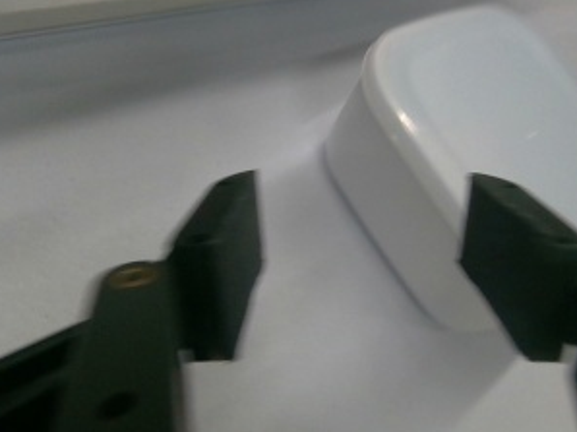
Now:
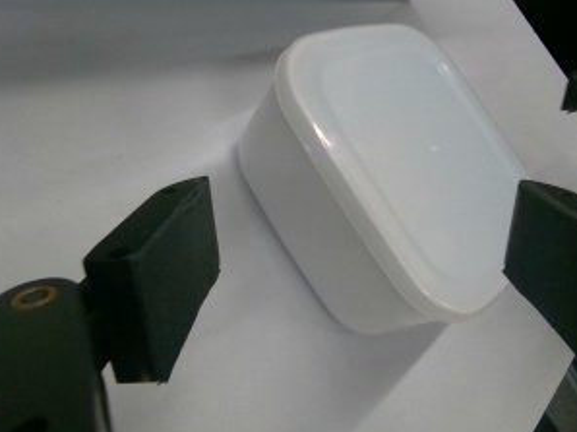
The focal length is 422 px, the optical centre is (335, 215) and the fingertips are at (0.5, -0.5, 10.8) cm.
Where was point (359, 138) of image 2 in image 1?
[448, 125]
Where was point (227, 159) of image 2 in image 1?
[315, 158]
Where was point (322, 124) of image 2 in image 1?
[410, 115]
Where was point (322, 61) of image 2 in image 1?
[410, 51]
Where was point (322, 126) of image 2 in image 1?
[411, 117]
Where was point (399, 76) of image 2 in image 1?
[490, 61]
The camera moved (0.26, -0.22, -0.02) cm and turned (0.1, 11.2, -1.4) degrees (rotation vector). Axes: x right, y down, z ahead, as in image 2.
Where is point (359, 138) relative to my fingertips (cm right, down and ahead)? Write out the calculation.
Match in image 1: (448, 125)
Lens distortion: small
Without the rotation = (448, 125) rotated by (-0.1, -11.2, 1.4) degrees = (365, 130)
Shift in y = 130 - 138 = -8 px, too small to triangulate
Depth ~ 15.3 cm
Right of the camera = (x - centre x) * depth / focal length = (359 - 335) * 15.3 / 422 = 0.9 cm
Down from the camera = (y - centre y) * depth / focal length = (138 - 215) * 15.3 / 422 = -2.8 cm
From the fingertips = (right, down, depth) - fingertips = (0.9, -2.8, 15.3) - (0.5, -0.5, 10.8) = (0.4, -2.3, 4.5) cm
Between the fingers? no
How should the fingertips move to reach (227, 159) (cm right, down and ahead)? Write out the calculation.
Match in image 1: (315, 158)
Lens distortion: small
Without the rotation = (315, 158) rotated by (-0.1, -11.2, 1.4) degrees = (232, 156)
Shift in x = 232 - 227 = 5 px, too small to triangulate
Depth ~ 19.7 cm
Right of the camera = (x - centre x) * depth / focal length = (227 - 335) * 19.7 / 422 = -5.0 cm
Down from the camera = (y - centre y) * depth / focal length = (159 - 215) * 19.7 / 422 = -2.6 cm
From the fingertips = (right, down, depth) - fingertips = (-5.0, -2.6, 19.7) - (0.5, -0.5, 10.8) = (-5.5, -2.1, 8.9) cm
Between the fingers? no
